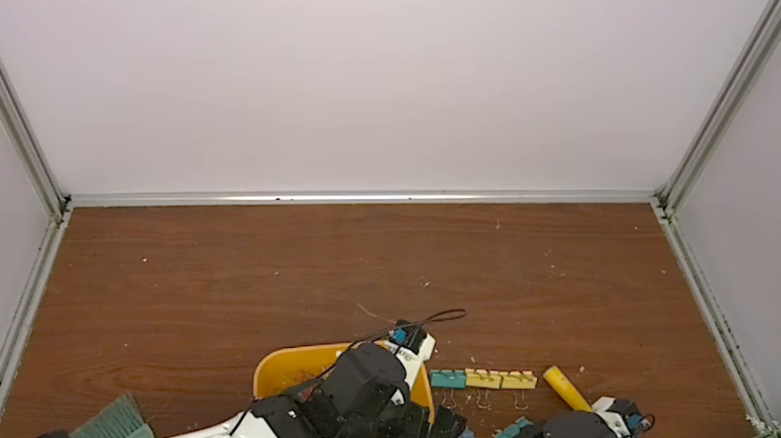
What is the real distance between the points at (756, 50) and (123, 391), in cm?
109.9
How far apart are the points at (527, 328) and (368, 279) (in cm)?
27.6
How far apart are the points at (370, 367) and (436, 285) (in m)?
0.504
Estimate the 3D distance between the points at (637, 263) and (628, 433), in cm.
49.4
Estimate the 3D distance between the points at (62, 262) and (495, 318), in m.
0.768
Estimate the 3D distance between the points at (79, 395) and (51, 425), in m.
0.059
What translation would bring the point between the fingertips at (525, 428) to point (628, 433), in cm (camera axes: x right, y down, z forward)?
9.2, -1.9, -9.3
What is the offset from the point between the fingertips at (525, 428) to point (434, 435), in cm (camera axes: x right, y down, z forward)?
-14.2, -2.7, -13.2
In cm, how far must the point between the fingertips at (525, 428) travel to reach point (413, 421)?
21.9
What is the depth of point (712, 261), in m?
1.193
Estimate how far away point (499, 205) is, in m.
1.249
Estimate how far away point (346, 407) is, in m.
0.623
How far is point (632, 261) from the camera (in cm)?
116.3
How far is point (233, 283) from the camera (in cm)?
111.9
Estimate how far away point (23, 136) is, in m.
1.135
